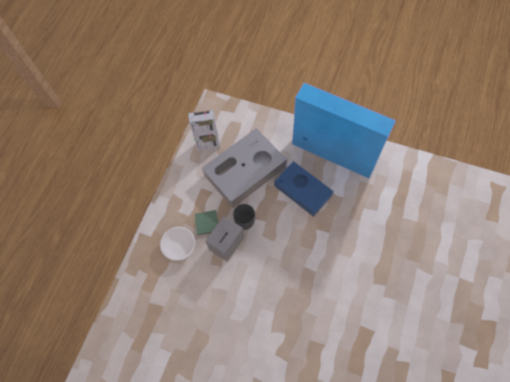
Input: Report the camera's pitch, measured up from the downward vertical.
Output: 23 deg
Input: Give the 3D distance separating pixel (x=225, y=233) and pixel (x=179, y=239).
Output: 0.13 m
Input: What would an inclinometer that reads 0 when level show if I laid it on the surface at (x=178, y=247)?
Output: 0 deg
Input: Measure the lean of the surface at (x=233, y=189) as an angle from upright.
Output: 90 deg
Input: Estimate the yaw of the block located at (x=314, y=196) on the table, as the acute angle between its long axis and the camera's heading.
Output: 44 deg
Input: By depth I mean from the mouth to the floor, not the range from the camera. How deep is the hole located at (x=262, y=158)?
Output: 0.02 m
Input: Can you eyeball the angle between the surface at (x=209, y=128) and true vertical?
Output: 0 deg
